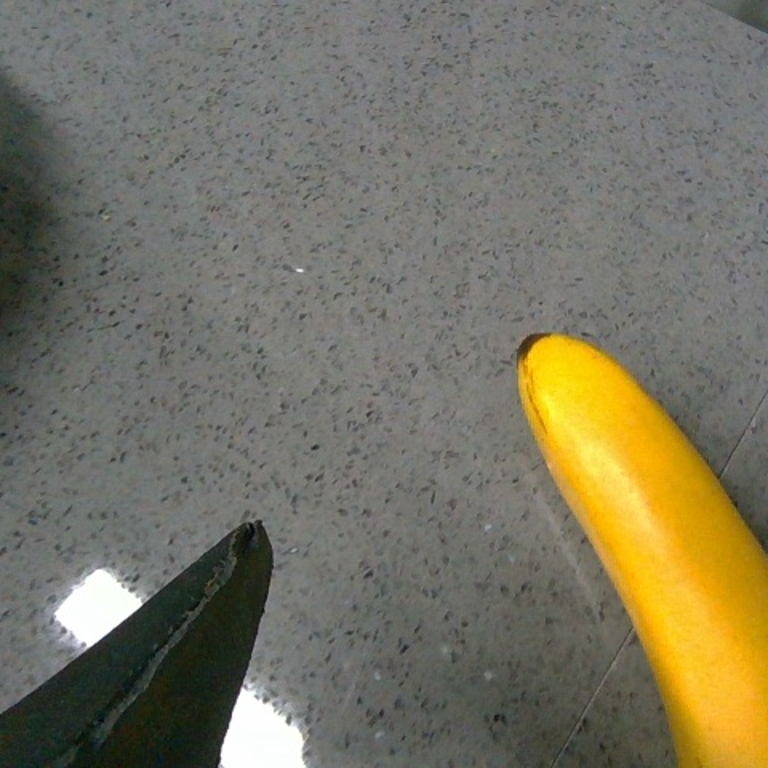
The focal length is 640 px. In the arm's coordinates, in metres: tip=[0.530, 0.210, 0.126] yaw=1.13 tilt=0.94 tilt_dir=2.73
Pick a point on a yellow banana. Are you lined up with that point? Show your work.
Yellow banana: at (749, 700)
Spot straight below the gripper: (489, 599)
Gap right in the picture: about 0.056 m
Gap up in the picture: about -0.025 m
Picture right, in the arm's axes = (cos(yaw), sin(yaw)) = (cos(1.13), sin(1.13)) = (0.427, 0.904)
Picture up, in the arm's axes = (-sin(yaw), cos(yaw)) = (-0.904, 0.427)
Move = gap right * picture right + gap up * picture up = 0.056 * (0.427, 0.904) + (-0.025) * (-0.904, 0.427) = (0.047, 0.040) m
New position = tip + move = (0.530, 0.210) + (0.047, 0.040) = (0.577, 0.250) m
Distance to move = sqrt(0.047^2 + 0.040^2) = 0.062 m
Lined up (within 0.02 m)? 0.062 >= 0.02, so no
